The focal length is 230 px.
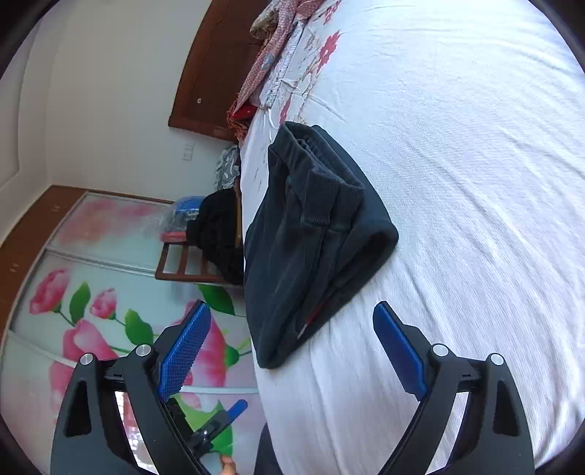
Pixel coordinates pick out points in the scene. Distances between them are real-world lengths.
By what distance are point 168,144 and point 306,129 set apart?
6.488 ft

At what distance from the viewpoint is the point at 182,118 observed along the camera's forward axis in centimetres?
151.0

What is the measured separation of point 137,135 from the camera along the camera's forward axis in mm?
1494

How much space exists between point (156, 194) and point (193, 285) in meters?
1.114

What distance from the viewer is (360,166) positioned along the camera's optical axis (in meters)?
0.216

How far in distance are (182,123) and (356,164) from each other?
6.261ft

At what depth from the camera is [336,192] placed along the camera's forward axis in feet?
0.495

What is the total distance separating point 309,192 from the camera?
0.160 m

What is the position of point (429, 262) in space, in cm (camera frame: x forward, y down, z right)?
(13.2, 1.1, 9.2)

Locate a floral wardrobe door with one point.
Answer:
(91, 311)

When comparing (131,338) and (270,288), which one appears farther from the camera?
(131,338)

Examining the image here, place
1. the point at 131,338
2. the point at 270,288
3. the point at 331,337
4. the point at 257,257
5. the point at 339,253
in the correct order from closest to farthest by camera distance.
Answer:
1. the point at 339,253
2. the point at 331,337
3. the point at 270,288
4. the point at 257,257
5. the point at 131,338

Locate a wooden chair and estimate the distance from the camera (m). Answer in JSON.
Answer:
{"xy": [183, 261], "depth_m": 1.290}

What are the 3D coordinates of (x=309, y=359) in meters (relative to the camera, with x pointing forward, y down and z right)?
(0.247, 0.137, 0.020)

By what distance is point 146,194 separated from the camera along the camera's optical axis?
1.898m

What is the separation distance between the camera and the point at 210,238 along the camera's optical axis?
112.4cm

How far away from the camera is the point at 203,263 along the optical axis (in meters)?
1.299

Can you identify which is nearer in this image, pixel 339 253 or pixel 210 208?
pixel 339 253

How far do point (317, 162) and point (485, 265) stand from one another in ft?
0.471
